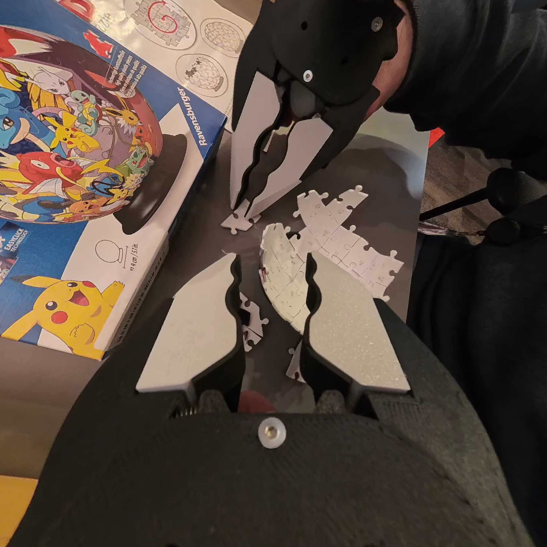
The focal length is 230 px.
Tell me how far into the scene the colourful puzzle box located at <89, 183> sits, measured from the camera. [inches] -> 5.3
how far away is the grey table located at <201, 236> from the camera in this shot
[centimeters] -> 20.5
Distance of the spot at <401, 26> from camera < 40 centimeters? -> Yes
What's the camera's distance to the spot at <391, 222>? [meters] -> 0.308
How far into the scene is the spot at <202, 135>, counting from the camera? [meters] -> 0.171
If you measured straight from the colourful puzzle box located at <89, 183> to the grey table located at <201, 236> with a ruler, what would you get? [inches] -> 3.3
